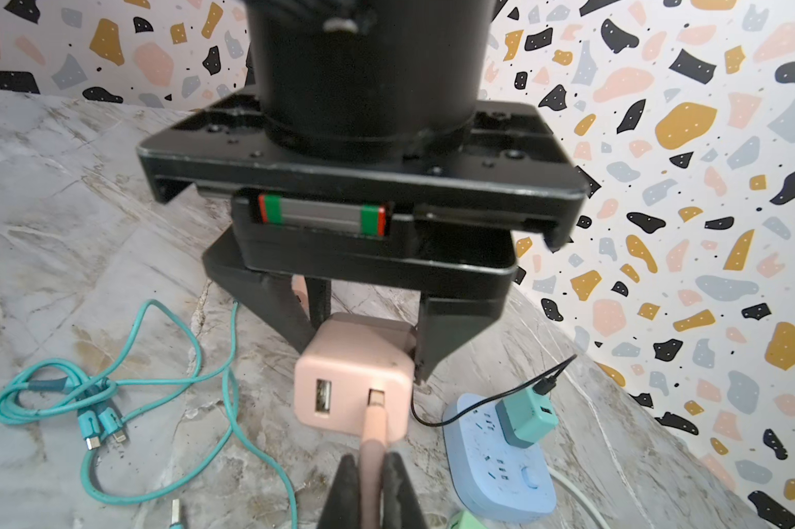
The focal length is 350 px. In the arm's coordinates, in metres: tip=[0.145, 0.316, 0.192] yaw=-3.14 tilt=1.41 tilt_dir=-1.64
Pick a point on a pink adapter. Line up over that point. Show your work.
Pink adapter: at (353, 361)
Going straight down, the gripper lands at: (374, 473)
Error right in the picture ~ -0.009 m
Error up in the picture ~ 0.032 m
Picture right, in the arm's axes = (cos(yaw), sin(yaw)) = (cos(-3.14), sin(-3.14)) = (-1.000, -0.002)
Picture up, in the arm's axes = (-sin(yaw), cos(yaw)) = (0.002, -1.000)
Move = error right * picture right + error up * picture up = -0.009 * (-1.000, -0.002) + 0.032 * (0.002, -1.000) = (0.009, -0.032) m
Goal = tip + move = (0.145, 0.316) + (0.009, -0.032) = (0.154, 0.284) m
Length of the move = sqrt(0.009**2 + (-0.032)**2) = 0.033 m
Lined up before the move (within 0.02 m)? 0.033 >= 0.02, so no
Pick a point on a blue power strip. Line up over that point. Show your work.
Blue power strip: at (501, 479)
Going straight down, the gripper lands at: (374, 473)
Error right in the picture ~ 0.187 m
Error up in the picture ~ 0.098 m
Picture right, in the arm's axes = (cos(yaw), sin(yaw)) = (cos(-3.14), sin(-3.14)) = (-1.000, -0.002)
Picture up, in the arm's axes = (-sin(yaw), cos(yaw)) = (0.002, -1.000)
Move = error right * picture right + error up * picture up = 0.187 * (-1.000, -0.002) + 0.098 * (0.002, -1.000) = (-0.187, -0.098) m
Goal = tip + move = (0.145, 0.316) + (-0.187, -0.098) = (-0.042, 0.218) m
Length of the move = sqrt((-0.187)**2 + (-0.098)**2) = 0.211 m
Lined up before the move (within 0.02 m)? 0.211 >= 0.02, so no
